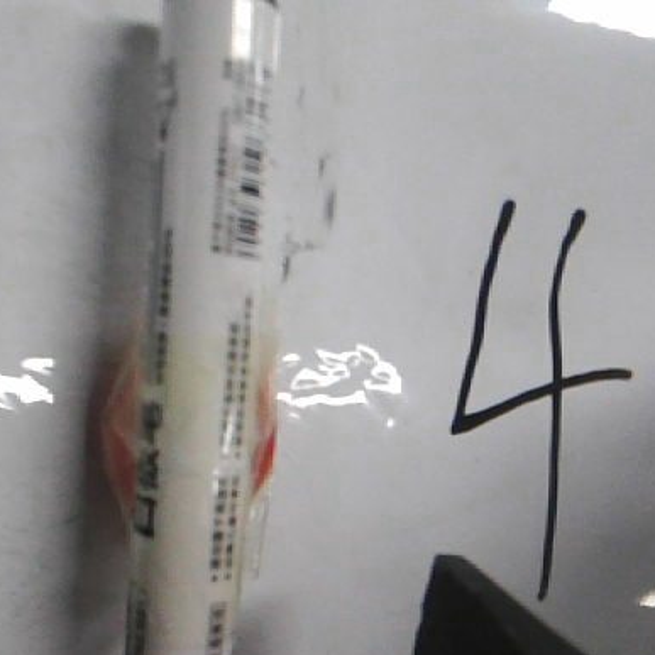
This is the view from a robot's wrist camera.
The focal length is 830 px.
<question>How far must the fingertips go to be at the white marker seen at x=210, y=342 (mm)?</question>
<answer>37 millimeters</answer>
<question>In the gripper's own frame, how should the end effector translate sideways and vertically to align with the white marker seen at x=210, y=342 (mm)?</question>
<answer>right: 1 millimeter, then up: 36 millimeters</answer>
